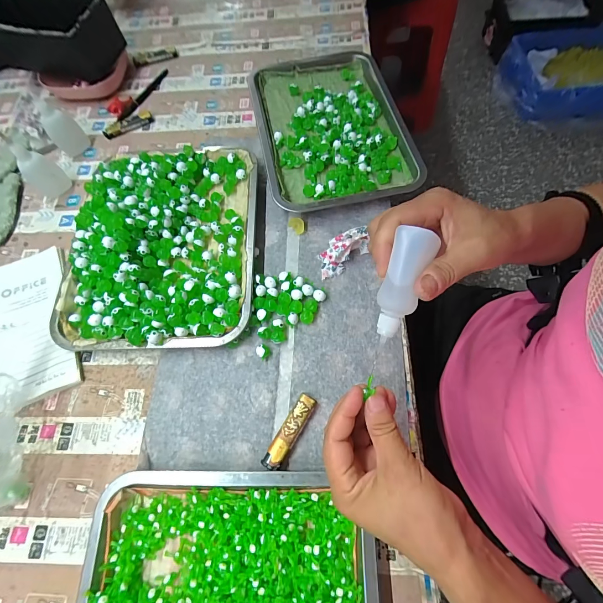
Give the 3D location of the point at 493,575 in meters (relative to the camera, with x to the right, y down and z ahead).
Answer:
(0.122, 0.173, 0.198)

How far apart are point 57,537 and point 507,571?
1.293 ft

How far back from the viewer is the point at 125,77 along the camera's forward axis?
0.541 meters

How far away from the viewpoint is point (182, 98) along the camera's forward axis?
51.4cm

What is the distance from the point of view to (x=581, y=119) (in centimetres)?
114.4

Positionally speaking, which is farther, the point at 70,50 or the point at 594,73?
the point at 594,73

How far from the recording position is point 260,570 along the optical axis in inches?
10.72

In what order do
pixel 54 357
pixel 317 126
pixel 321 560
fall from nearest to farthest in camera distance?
pixel 321 560
pixel 54 357
pixel 317 126

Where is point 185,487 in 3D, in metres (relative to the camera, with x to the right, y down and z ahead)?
(-0.113, 0.180, 0.303)

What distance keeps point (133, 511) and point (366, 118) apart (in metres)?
0.559

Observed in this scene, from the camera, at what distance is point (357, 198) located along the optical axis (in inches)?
15.98

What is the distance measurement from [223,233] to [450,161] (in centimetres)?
108.6

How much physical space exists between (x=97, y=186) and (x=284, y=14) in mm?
434

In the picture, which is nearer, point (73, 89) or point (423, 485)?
point (423, 485)

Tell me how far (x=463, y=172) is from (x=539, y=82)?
421 mm

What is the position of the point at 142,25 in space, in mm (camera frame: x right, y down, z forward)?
(-300, -520, 589)

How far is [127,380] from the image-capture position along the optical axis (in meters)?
0.362

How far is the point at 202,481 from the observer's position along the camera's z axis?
30.0 centimetres

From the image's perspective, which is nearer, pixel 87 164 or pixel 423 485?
pixel 423 485

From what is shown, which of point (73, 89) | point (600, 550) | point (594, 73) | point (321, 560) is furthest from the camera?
point (594, 73)

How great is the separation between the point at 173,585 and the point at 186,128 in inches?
22.88

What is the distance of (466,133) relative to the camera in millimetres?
1176

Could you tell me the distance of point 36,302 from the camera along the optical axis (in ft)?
1.306
